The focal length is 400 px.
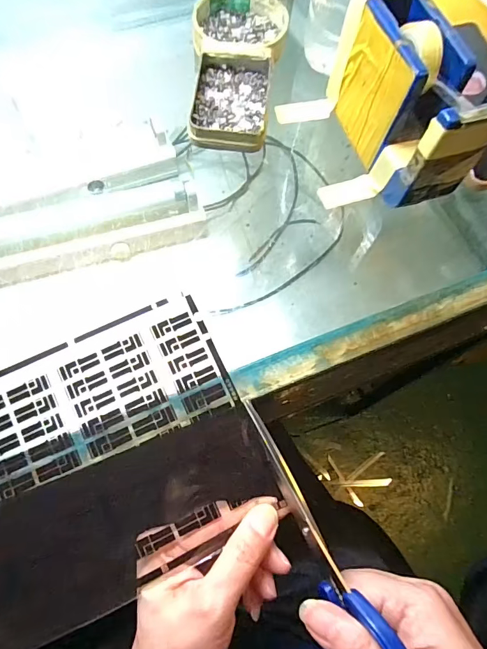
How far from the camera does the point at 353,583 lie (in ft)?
0.72

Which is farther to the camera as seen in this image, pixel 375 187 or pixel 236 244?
pixel 236 244

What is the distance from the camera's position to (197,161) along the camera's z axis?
54.3 centimetres

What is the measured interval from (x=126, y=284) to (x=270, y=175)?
0.796 feet

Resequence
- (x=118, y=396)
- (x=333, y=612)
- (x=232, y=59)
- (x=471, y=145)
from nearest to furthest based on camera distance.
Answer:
(x=333, y=612)
(x=118, y=396)
(x=471, y=145)
(x=232, y=59)

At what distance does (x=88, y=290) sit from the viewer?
44.9 cm

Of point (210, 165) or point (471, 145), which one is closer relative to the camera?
point (471, 145)

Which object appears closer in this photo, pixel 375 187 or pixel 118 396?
pixel 118 396

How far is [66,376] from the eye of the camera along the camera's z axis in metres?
0.23

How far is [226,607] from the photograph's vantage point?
0.635ft

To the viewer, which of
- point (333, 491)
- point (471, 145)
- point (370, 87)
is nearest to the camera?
point (471, 145)

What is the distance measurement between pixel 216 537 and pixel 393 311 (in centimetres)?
18.8

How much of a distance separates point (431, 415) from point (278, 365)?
3.053ft

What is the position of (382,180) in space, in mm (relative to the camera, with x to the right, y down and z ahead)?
(103, -106, 311)

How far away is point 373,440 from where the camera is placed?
1.01 metres

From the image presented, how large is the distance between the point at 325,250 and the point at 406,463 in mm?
725

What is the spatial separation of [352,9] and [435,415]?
0.97 metres

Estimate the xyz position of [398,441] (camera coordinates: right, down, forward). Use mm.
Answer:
(387, 296, 1010)

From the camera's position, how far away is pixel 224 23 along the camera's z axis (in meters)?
0.38

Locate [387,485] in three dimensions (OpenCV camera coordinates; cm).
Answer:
(34.9, 39.3, 97.0)

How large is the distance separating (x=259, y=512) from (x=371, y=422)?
2.852 feet

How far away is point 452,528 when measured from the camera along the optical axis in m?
0.95

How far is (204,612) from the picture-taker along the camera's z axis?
191 millimetres
